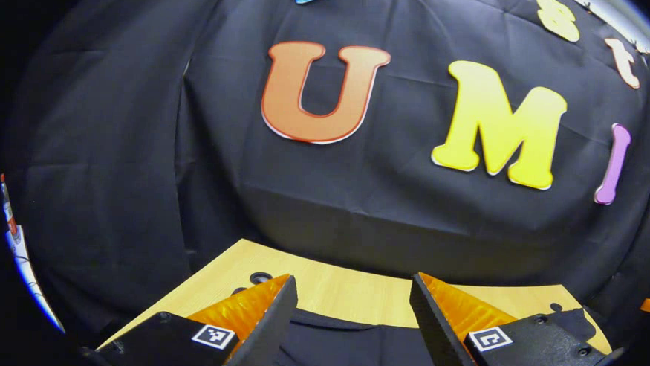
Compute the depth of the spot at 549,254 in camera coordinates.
43.3 cm

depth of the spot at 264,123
57.4 cm

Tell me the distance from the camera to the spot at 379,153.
51.3 cm

